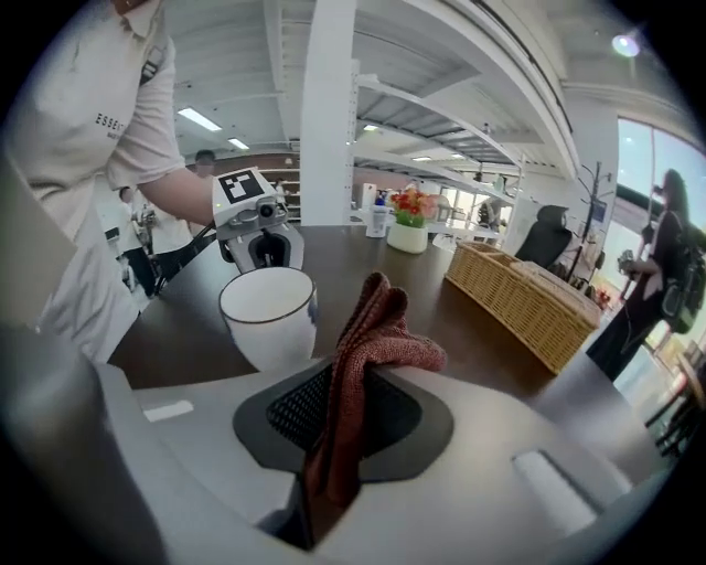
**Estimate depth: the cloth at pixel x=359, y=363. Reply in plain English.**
The cloth at pixel x=359, y=363 appears at a camera distance of 3.3 inches.

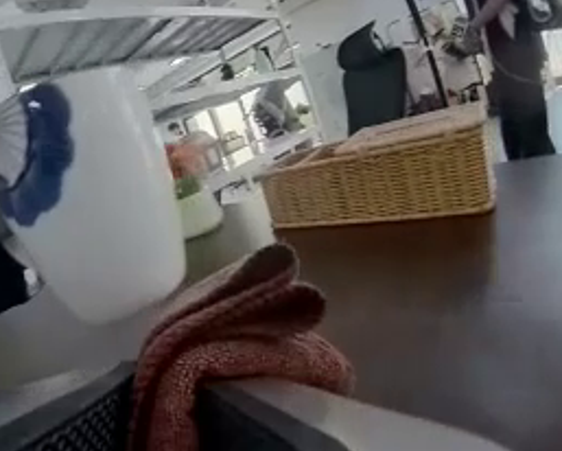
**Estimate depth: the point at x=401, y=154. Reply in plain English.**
The point at x=401, y=154 appears at a camera distance of 15.4 inches.

